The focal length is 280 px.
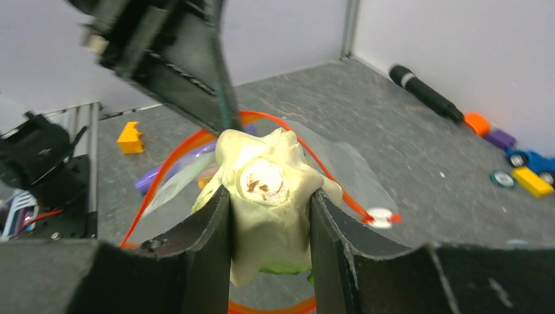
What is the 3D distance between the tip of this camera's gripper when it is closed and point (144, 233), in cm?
34.2

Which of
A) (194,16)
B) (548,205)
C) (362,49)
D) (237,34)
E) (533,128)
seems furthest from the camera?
(362,49)

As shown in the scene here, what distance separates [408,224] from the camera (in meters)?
0.418

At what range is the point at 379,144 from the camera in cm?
54.9

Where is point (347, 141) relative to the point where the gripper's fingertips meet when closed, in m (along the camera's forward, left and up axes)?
(0.410, -0.143, 0.049)

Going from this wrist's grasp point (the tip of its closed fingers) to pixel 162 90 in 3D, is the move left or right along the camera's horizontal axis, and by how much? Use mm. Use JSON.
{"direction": "left", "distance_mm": 72}

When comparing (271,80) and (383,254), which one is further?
(271,80)

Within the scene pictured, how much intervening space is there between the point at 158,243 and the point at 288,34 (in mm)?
809

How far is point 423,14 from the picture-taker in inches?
24.63

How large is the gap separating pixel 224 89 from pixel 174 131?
449 mm

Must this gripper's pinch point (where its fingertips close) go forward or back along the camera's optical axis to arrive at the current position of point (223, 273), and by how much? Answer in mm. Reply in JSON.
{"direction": "back", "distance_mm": 53}

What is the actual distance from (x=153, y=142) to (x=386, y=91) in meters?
0.549

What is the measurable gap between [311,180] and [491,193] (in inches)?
18.44

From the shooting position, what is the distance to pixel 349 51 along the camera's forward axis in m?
0.885

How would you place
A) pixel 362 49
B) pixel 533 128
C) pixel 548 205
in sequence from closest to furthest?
pixel 548 205 < pixel 533 128 < pixel 362 49

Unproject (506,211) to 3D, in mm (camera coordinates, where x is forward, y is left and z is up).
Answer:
(428, -352, -82)

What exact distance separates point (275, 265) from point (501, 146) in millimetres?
583

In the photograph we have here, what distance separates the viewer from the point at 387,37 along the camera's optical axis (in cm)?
73.9

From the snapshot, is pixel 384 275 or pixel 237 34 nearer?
pixel 384 275

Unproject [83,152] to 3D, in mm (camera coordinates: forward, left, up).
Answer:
(555, 381, 12)

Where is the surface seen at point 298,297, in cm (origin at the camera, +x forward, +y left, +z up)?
(34.6, -2.8, -17.2)

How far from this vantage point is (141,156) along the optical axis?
1.785ft

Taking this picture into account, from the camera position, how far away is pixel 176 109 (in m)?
0.184

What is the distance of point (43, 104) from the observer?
64.9 centimetres

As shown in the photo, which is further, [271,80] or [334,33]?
[334,33]

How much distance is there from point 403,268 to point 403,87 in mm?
742

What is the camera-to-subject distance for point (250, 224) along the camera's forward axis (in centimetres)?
12.1
